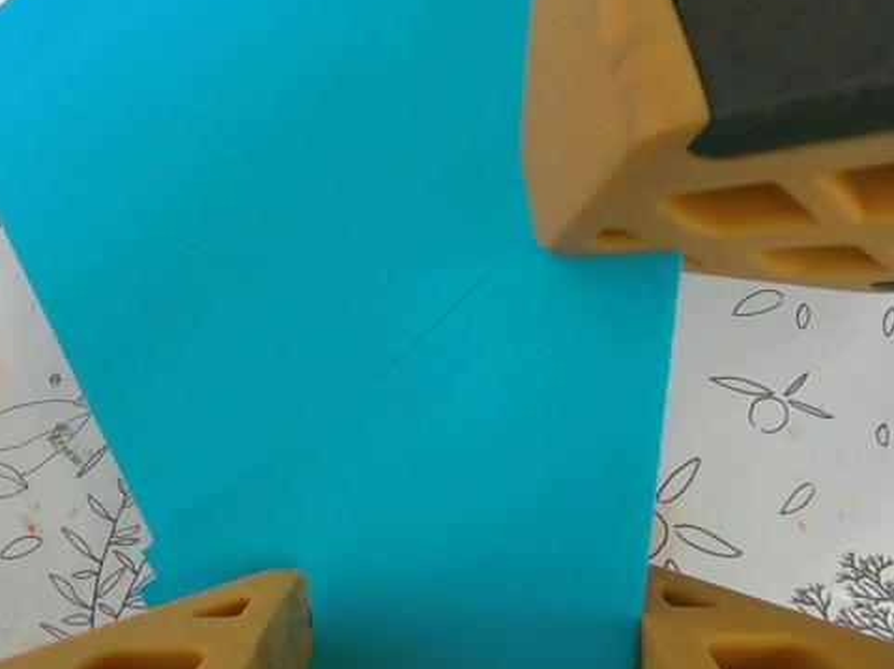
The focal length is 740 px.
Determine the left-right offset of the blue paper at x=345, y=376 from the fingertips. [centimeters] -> 1.6 to the left
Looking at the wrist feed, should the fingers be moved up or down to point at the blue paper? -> up
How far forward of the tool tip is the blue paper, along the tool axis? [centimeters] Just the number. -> 2.3
